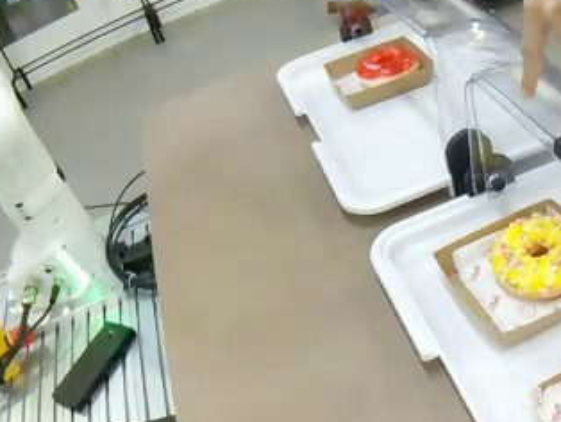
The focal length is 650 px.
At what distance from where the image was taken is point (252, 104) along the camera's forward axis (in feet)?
3.456

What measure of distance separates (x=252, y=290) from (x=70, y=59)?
12.536 ft

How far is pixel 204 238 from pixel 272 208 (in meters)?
0.094

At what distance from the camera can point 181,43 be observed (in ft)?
12.125

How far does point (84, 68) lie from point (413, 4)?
3.658 meters

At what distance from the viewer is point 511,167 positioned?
0.652m

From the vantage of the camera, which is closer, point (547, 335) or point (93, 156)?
point (547, 335)

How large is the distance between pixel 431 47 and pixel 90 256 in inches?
25.98

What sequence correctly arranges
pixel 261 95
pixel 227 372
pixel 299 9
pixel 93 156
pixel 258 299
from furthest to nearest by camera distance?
pixel 299 9
pixel 93 156
pixel 261 95
pixel 258 299
pixel 227 372

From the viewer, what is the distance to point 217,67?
10.655ft

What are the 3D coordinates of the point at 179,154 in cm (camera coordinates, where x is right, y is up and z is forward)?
(-15.9, 8.9, 100.4)

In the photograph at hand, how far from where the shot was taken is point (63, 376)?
0.921 meters

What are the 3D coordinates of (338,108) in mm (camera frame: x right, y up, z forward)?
(84, 153, 947)

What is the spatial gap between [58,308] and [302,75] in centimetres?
55.1

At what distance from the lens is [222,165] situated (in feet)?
3.079

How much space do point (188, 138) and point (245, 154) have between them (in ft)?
0.456

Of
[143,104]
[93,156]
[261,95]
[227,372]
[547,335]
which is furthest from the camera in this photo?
[143,104]

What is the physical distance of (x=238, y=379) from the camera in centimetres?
61.9

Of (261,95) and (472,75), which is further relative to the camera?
(261,95)

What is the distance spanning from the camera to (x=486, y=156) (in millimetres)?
638

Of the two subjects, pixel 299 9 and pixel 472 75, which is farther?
pixel 299 9

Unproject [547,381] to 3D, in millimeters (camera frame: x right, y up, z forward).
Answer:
(209, -132, 463)

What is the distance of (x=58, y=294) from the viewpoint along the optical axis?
100.5cm
